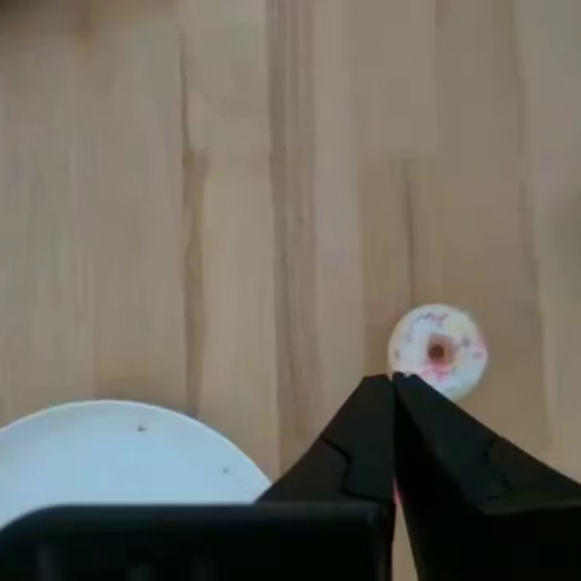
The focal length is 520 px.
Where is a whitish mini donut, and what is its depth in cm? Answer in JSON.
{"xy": [438, 347], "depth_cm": 27.0}
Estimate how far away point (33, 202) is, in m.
0.280
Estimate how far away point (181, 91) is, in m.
0.288
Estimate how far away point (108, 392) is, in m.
0.275
